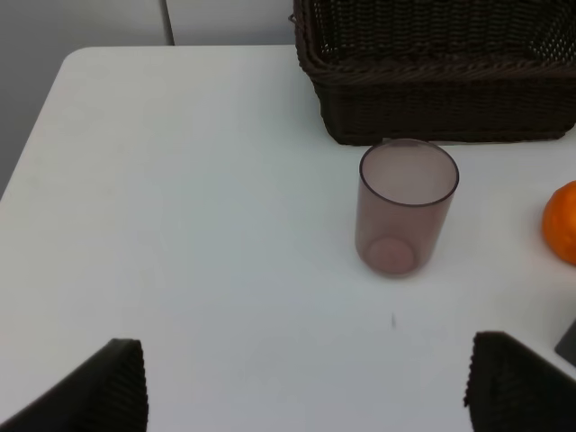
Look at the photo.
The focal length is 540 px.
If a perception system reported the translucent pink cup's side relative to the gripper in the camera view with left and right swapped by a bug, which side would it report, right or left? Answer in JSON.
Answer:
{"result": "left"}
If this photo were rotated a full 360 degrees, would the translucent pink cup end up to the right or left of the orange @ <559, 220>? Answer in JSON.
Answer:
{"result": "left"}
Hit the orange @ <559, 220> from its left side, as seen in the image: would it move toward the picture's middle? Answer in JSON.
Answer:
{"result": "no"}
